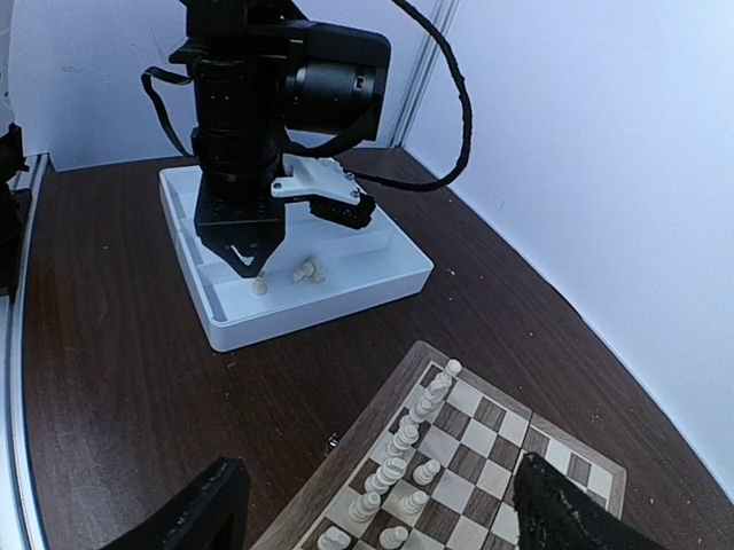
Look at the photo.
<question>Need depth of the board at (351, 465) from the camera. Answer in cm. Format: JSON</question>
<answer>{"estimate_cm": 27.3}</answer>
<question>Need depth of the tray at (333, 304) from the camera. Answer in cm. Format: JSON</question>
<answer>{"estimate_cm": 39.0}</answer>
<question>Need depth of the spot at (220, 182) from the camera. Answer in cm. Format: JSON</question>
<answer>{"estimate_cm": 25.7}</answer>
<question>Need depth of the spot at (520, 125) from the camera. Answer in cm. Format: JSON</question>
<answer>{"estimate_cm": 62.6}</answer>
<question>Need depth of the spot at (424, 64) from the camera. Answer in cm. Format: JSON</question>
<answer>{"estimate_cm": 75.4}</answer>
